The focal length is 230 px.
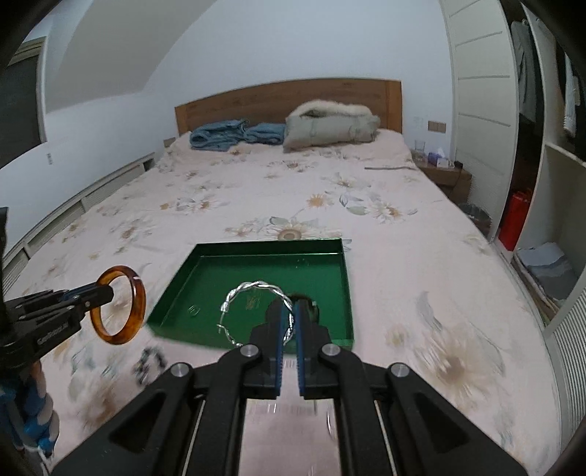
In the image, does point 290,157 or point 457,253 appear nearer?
point 457,253

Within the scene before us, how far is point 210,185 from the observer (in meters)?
0.86

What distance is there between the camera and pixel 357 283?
35.1cm

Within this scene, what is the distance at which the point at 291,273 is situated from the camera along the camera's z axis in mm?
393

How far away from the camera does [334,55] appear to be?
114.8 cm

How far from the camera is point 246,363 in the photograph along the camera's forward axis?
70 millimetres

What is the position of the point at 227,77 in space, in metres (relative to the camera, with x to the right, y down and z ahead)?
(-0.498, -1.344, 1.369)

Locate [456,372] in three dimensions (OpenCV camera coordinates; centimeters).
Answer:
(20.8, 15.7, 18.9)

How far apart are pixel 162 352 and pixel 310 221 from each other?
16.47 inches

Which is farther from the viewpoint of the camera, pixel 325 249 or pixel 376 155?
pixel 376 155

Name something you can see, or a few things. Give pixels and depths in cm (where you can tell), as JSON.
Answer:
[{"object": "small ring", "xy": [194, 310]}, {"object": "tray", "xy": [220, 278], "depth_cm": 39.8}, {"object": "wardrobe", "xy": [483, 110]}, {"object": "dark beaded bracelet", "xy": [150, 361]}, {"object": "twisted silver bangle", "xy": [256, 285]}]

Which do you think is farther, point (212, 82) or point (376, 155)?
point (212, 82)

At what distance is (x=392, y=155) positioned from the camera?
1000 mm

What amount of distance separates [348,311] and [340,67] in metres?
1.66

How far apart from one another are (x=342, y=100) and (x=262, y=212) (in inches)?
49.84

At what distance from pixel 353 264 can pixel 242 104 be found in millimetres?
1631

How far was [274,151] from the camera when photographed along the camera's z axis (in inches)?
47.66

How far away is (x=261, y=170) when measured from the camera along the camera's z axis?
947mm
